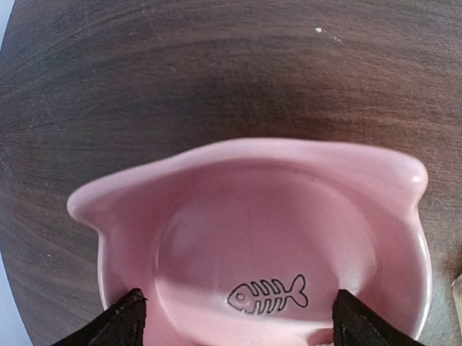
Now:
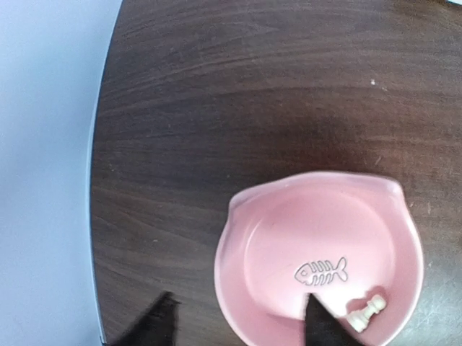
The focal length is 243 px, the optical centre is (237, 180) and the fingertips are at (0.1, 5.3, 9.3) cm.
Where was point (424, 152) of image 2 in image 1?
[399, 138]
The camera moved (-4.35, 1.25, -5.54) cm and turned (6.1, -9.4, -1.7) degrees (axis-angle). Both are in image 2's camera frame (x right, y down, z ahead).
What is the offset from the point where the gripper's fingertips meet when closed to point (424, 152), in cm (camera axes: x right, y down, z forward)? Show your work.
Same point in image 1: (399, 138)
Lens distortion: too large to triangulate
Depth by eye ≈ 13.6 cm
Right of the camera ≈ 13.1 cm
Down from the camera ≈ -1.9 cm
From the fingertips = (right, down, depth) - fingertips = (13.1, -1.9, 13.6) - (0.1, 5.3, 9.3) = (13.0, -7.2, 4.3) cm
Between the fingers? no
